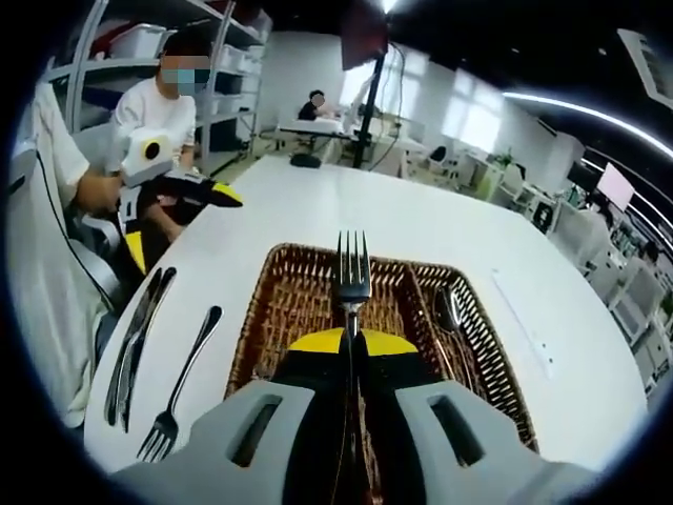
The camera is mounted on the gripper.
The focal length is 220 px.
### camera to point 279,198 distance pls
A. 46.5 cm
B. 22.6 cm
A

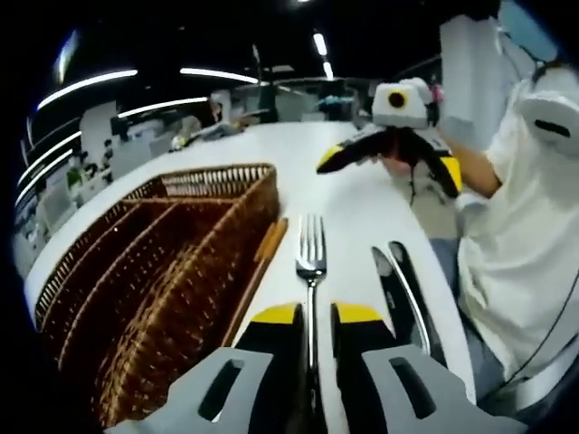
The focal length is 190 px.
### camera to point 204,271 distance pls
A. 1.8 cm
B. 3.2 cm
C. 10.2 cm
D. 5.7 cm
C

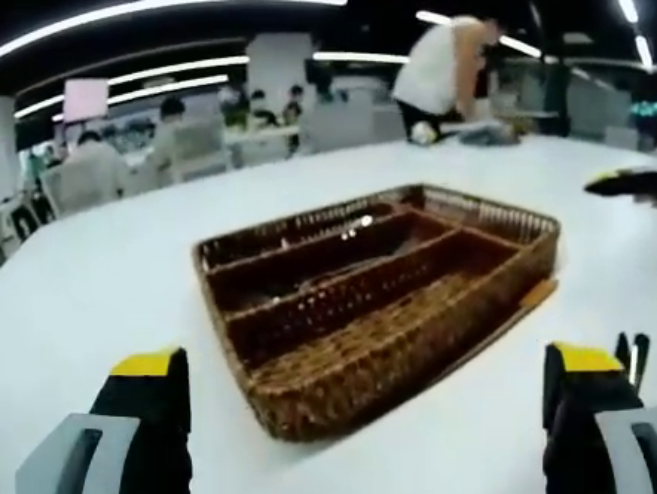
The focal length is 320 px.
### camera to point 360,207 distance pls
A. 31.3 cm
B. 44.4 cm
B

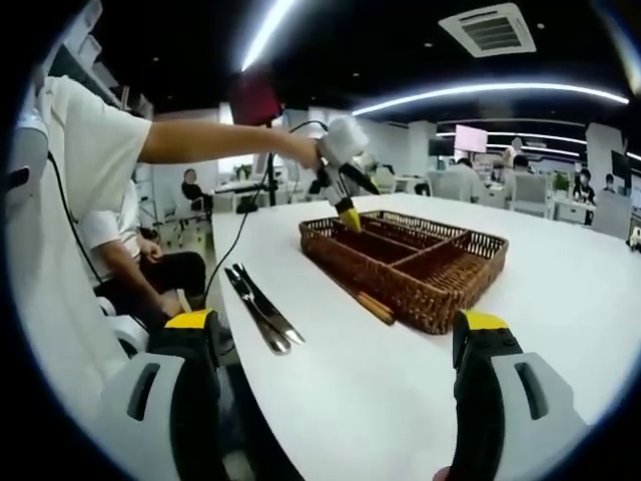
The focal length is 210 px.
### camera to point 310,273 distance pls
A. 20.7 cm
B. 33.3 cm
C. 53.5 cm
B

